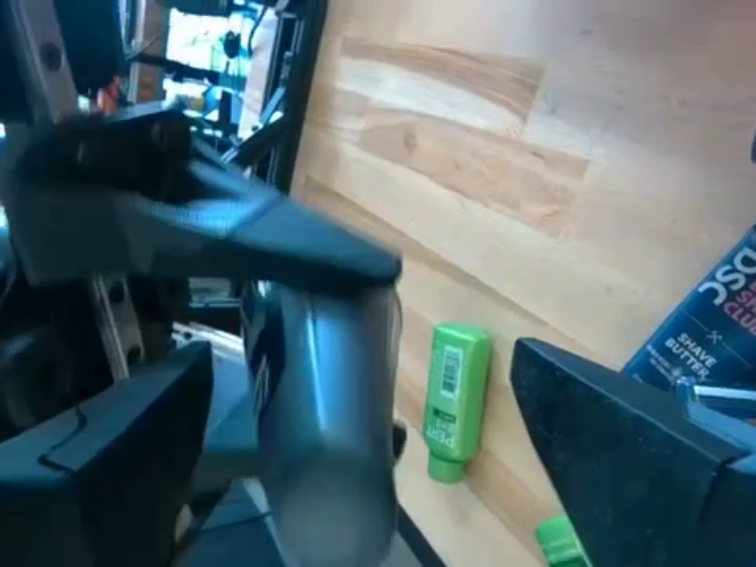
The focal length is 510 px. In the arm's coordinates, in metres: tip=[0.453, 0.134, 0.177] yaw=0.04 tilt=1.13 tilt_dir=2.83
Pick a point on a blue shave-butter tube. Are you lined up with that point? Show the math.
Blue shave-butter tube: pixel (714, 344)
Going straight down, the gripper lands at: (376, 369)
Offset right in the picture: about -0.016 m (measured in the arm's xy plane; from this camera angle, the point appears right of the landing spot)
Offset up in the picture: about -0.008 m (measured in the arm's xy plane; from this camera angle, the point appears above the landing spot)
Picture right, in the arm's axes = (cos(yaw), sin(yaw)) = (cos(0.04), sin(0.04)) = (0.999, 0.040)
Picture up, in the arm's axes = (-sin(yaw), cos(yaw)) = (-0.040, 0.999)
Move = offset right * picture right + offset up * picture up = -0.016 * (0.999, 0.040) + (-0.008) * (-0.040, 0.999) = (-0.016, -0.009) m
Target = tip + move = (0.453, 0.134) + (-0.016, -0.009) = (0.437, 0.125) m
Length of the move = sqrt((-0.016)^2 + (-0.009)^2) = 0.018 m
Lined up (within 0.02 m)? 0.018 < 0.02, so yes
